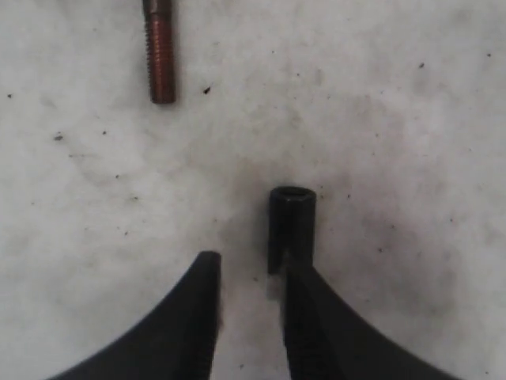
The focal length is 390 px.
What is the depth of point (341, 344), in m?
0.071
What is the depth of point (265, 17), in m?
0.142
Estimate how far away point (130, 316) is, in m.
0.159
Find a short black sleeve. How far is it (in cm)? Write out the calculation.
Location: (291, 226)
Endpoints: (269, 230), (314, 231)
Apparent size = √((314 − 269)² + (231 − 230)²) = 45 px
True size ≈ 1.7 cm
Distance from the camera = focal length × true size / apparent size = 390 × 1.7 / 45 = 14.7 cm
